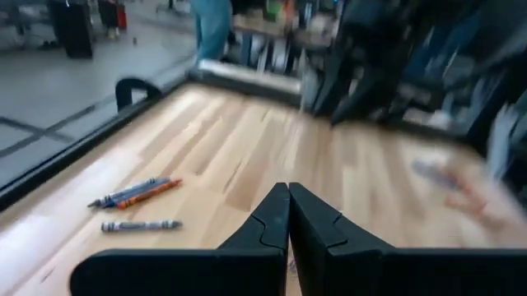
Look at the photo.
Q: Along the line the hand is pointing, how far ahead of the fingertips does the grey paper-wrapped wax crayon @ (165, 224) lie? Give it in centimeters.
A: 18.2 cm along the approach axis.
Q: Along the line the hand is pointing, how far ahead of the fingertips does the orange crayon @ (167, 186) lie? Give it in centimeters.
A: 24.6 cm along the approach axis.
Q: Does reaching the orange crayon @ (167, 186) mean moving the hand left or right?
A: Looks like left.
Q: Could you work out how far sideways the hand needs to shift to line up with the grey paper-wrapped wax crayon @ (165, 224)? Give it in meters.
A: 0.134 m to the left or so.
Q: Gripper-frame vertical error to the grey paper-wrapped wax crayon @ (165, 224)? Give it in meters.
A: Go 0.144 m down.
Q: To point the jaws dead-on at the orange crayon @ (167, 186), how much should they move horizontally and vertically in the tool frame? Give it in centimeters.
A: Shift 15.2 cm to the left and 12.4 cm down.
